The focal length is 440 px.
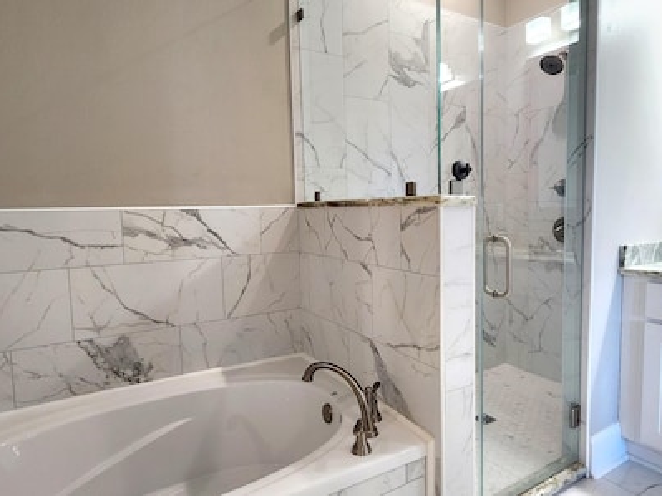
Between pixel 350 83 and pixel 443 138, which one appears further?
pixel 350 83

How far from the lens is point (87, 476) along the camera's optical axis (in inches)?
61.9

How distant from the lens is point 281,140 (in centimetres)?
199

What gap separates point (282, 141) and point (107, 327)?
1030mm

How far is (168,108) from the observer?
176 centimetres

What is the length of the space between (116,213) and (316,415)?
1.06 meters

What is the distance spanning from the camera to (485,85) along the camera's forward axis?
222 cm

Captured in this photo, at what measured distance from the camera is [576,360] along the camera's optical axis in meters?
1.86

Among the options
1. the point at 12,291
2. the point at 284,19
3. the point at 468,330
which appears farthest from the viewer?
the point at 284,19

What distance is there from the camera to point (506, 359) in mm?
2141

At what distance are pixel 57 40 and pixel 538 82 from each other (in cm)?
202

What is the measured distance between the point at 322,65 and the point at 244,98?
0.43m

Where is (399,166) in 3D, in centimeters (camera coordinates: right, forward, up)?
(35, 220, 41)

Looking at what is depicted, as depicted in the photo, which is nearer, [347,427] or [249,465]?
[347,427]

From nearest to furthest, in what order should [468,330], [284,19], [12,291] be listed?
1. [468,330]
2. [12,291]
3. [284,19]

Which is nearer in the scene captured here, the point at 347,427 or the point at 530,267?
the point at 347,427

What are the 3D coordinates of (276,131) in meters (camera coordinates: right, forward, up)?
(-0.24, 1.97, 0.52)

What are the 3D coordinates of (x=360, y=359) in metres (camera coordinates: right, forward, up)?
(0.12, 1.64, -0.42)

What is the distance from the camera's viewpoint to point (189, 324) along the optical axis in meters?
1.86

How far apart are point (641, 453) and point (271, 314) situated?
1808 mm

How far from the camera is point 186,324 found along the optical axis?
1851 mm

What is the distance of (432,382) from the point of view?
1.29 metres

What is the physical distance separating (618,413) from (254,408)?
1.64 meters
